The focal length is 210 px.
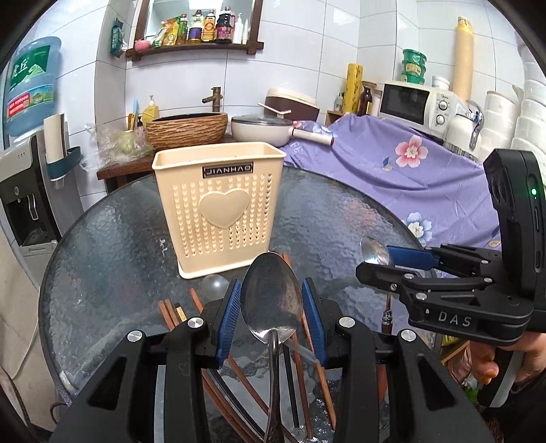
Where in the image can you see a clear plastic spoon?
(213,285)

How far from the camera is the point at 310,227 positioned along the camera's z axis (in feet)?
1.289

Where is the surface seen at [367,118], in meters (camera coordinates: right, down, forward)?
(0.510, -0.599, 0.929)

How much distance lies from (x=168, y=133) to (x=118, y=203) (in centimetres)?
41.2

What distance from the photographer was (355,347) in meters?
0.062

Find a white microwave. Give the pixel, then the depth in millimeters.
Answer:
(415, 104), 702 millimeters

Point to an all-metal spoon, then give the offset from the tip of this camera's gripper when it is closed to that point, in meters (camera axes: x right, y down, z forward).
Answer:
(272, 300), offset (0.000, 0.006, -0.015)

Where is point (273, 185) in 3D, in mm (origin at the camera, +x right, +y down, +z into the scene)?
(1, -50, 235)

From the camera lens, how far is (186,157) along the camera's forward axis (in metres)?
0.233

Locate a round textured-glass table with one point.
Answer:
(341, 218)

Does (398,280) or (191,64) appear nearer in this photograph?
(398,280)

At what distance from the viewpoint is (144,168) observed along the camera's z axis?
684 mm

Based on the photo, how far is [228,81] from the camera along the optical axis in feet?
3.145

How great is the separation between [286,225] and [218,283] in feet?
0.611

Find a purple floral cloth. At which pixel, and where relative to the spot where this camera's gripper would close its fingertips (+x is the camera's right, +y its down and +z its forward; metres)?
[392,170], offset (0.505, -0.280, 0.623)

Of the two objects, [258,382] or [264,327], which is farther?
[258,382]

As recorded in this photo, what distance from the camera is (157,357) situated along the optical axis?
0.062 meters

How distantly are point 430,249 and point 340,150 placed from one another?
0.767 meters

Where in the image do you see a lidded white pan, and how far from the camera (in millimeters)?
(263, 128), 771 millimeters

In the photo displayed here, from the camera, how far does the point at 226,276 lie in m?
0.273

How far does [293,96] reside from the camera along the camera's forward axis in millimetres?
927

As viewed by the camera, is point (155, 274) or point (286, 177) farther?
point (286, 177)

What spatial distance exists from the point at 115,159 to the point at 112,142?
0.079m
